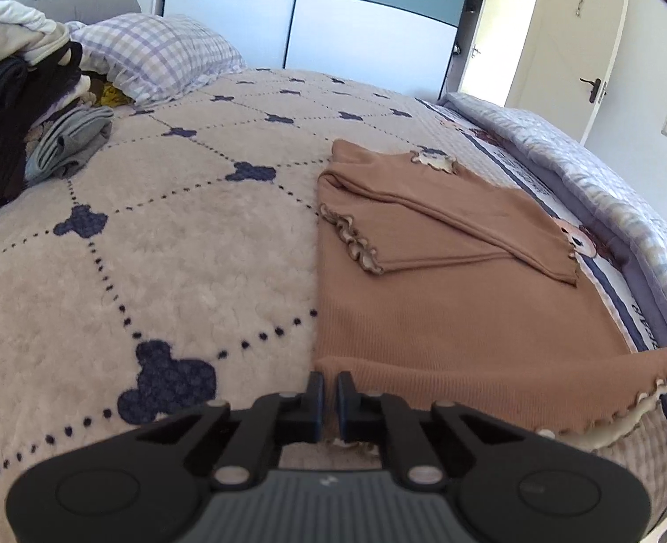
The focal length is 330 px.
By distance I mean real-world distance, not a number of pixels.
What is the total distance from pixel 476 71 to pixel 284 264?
150.13 inches

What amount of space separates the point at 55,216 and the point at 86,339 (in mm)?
192

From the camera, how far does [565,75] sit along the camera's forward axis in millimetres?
1568

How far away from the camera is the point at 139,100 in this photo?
0.591 metres

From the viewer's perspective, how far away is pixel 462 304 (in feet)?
0.844

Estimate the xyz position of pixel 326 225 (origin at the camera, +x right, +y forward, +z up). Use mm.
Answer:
(-6, 293, 41)

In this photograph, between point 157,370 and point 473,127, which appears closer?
point 157,370

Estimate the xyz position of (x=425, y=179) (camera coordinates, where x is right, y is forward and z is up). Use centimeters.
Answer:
(12.7, 43.6, 13.0)

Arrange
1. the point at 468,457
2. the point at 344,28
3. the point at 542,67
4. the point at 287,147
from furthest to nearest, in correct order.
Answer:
the point at 542,67 → the point at 344,28 → the point at 287,147 → the point at 468,457

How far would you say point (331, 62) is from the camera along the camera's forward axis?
1.522 m

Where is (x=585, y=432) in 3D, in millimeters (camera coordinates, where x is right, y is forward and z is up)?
(180, 162, -108)

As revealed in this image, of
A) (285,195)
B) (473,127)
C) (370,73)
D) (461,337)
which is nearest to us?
(461,337)

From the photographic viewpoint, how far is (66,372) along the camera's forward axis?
0.475 feet

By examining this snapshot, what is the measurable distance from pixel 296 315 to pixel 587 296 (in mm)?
354

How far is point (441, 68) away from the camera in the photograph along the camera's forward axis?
5.068ft

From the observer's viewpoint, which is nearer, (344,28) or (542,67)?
(344,28)

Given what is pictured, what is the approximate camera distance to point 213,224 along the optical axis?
0.281 m

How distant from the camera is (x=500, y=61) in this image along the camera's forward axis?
7.643 feet

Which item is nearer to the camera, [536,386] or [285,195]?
[536,386]

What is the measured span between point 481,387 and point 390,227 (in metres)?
0.177

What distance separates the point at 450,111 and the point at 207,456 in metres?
1.413

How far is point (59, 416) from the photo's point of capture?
12.3cm
